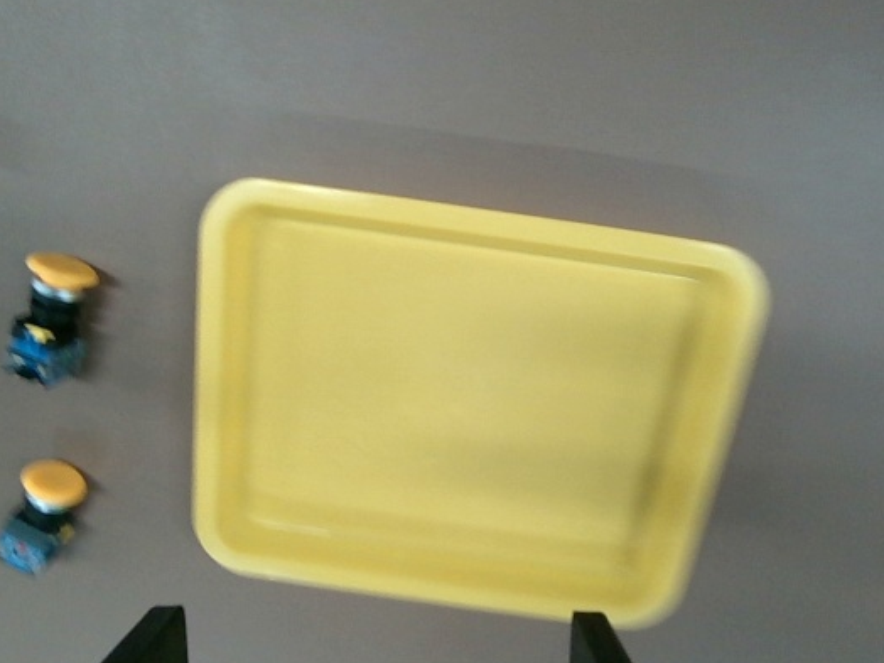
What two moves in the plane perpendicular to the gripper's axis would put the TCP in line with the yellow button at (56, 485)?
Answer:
24.8cm to the left and 4.3cm down
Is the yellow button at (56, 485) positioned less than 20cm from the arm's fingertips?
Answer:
Nope
